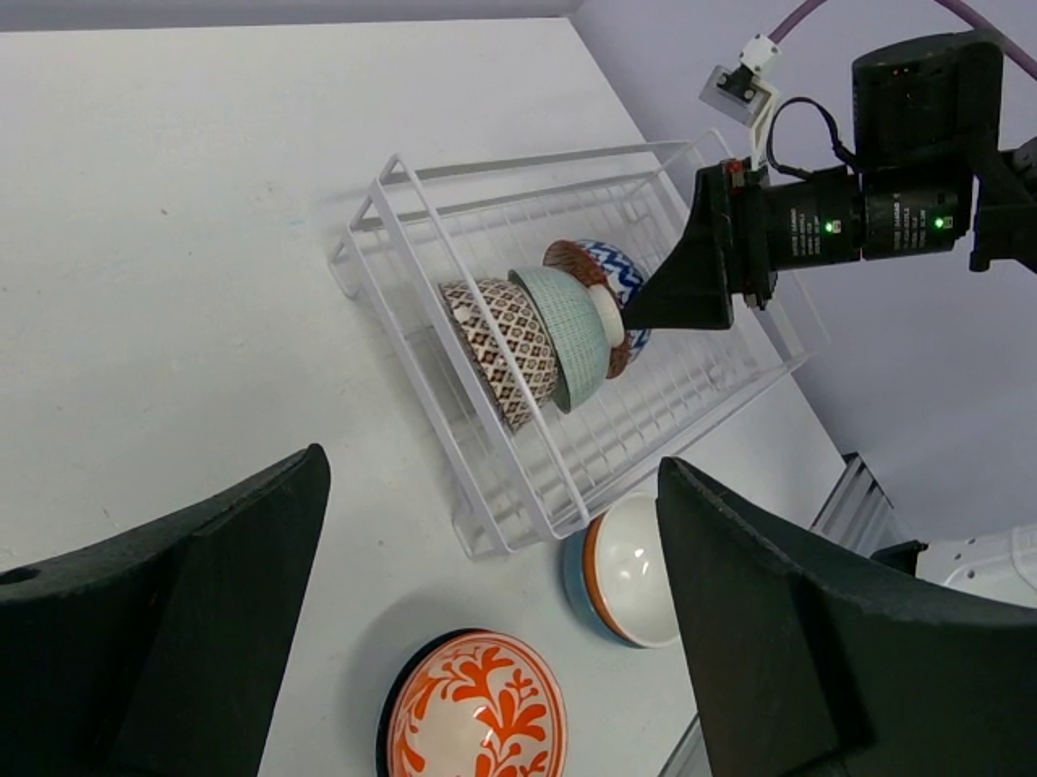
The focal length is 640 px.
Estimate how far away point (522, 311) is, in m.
0.404
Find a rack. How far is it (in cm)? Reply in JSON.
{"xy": [383, 259], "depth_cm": 51.9}
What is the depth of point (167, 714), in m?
0.083
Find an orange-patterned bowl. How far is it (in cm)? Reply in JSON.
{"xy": [477, 711], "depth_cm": 40.4}
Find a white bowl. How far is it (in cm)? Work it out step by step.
Position in the image: (627, 583)
Opposite edges: (613, 507), (640, 647)
Span in pixels = sqrt((640 - 613)**2 + (647 - 507)**2) = 143 px
True span ~ 10.7 cm
Distance = focal length * true span / span in pixels = 640 * 10.7 / 143 = 47.9 cm
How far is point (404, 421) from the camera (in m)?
0.480
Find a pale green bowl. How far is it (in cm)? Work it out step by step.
Position in the image: (563, 303)
Opposite edges: (543, 268), (590, 397)
Span in pixels = sqrt((590 - 543)**2 + (397 - 268)**2) = 137 px
True span ~ 9.8 cm
Distance = focal length * true span / span in pixels = 640 * 9.8 / 137 = 45.8 cm
